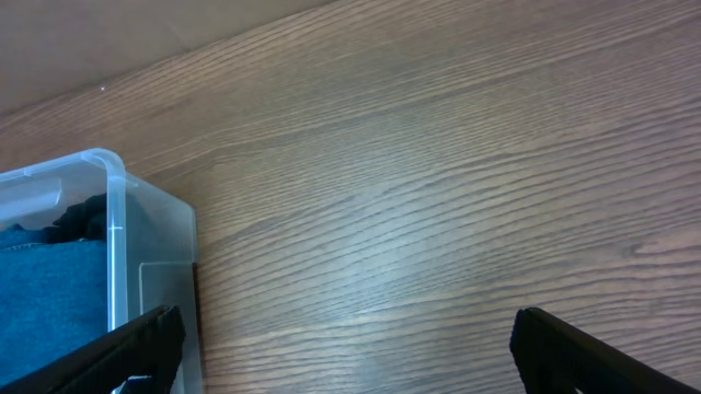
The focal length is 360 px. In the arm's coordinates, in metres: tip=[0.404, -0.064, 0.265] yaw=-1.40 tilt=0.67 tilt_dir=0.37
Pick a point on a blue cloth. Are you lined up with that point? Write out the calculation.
Blue cloth: at (55, 274)
Spot straight below the gripper: (391, 289)
Error right in the image ≈ -0.264 m
Error up in the image ≈ 0.013 m
Image right, in the arm's axes = (cos(yaw), sin(yaw)) = (cos(-1.40), sin(-1.40)) = (0.170, -0.985)
Image up, in the arm's axes = (-sin(yaw), cos(yaw)) = (0.985, 0.170)
Move = error right × image right + error up × image up = -0.264 × (0.170, -0.985) + 0.013 × (0.985, 0.170) = (-0.032, 0.262) m
Goal = tip + move = (0.404, -0.064) + (-0.032, 0.262) = (0.372, 0.198) m
Distance to move = √((-0.032)² + 0.262²) = 0.264 m
Lined up (within 0.02 m)? 0.264 ≥ 0.02, so no
